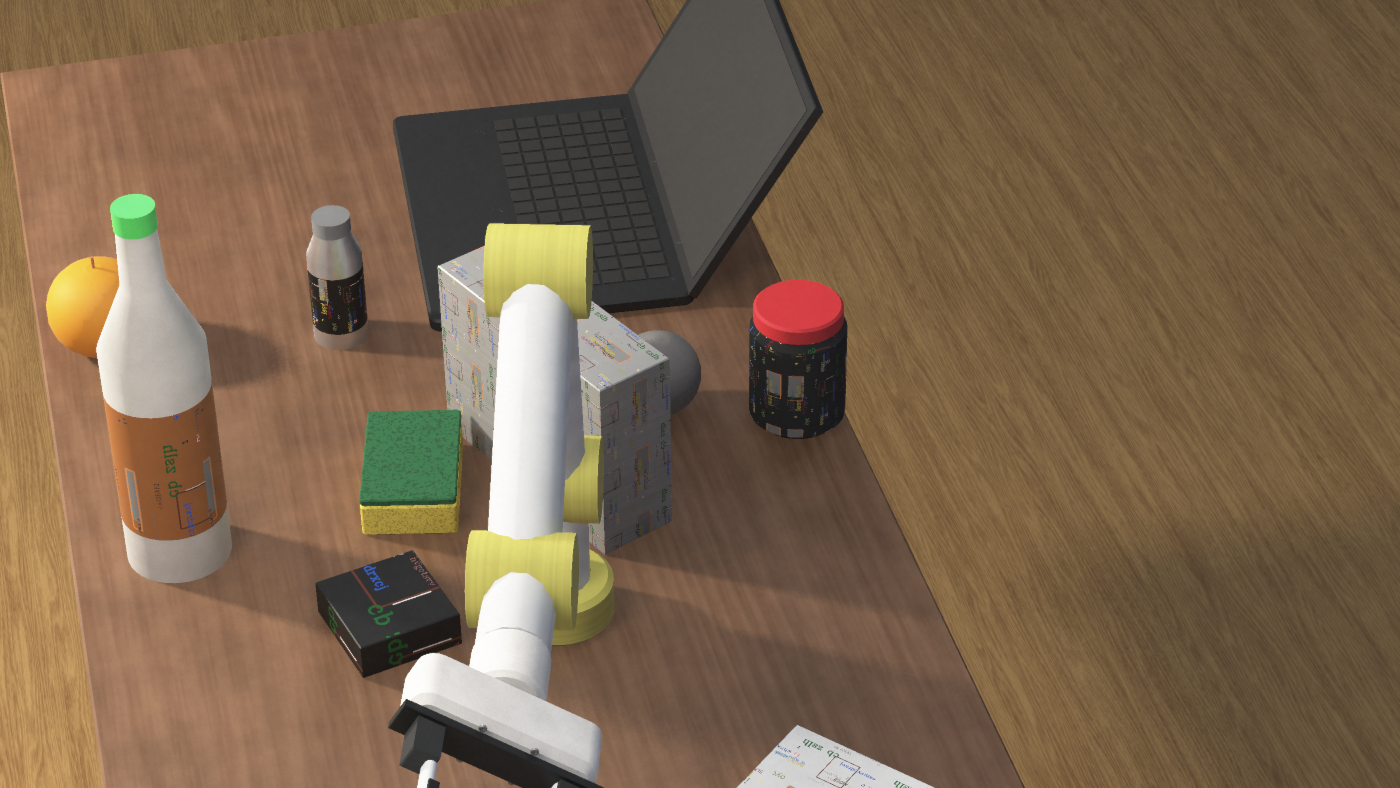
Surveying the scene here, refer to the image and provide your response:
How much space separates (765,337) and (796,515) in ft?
0.450

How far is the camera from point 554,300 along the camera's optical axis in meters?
2.000

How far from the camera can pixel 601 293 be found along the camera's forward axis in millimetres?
2541

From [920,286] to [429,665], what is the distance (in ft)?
7.706

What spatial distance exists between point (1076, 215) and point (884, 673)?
2.133 meters

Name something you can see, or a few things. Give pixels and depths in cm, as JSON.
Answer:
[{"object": "bottle", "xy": [160, 413], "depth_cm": 218.2}, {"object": "sponge", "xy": [411, 472], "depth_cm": 232.1}]

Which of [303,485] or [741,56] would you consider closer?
[303,485]

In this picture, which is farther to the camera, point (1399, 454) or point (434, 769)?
point (1399, 454)

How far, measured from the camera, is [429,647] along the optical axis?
7.234 feet

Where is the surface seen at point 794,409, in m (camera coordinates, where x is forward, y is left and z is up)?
(2.381, -0.071, -0.012)

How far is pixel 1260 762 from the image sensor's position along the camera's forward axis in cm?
339.5

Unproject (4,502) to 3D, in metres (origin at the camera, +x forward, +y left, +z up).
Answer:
(3.767, 0.832, -0.130)

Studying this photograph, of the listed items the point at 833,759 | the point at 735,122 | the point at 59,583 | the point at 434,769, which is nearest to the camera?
the point at 434,769

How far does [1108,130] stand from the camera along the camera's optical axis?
173.84 inches

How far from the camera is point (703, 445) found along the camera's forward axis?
7.873ft

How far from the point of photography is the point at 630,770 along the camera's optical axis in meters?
2.116

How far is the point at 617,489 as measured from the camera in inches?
89.32

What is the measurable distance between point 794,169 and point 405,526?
2.100 metres
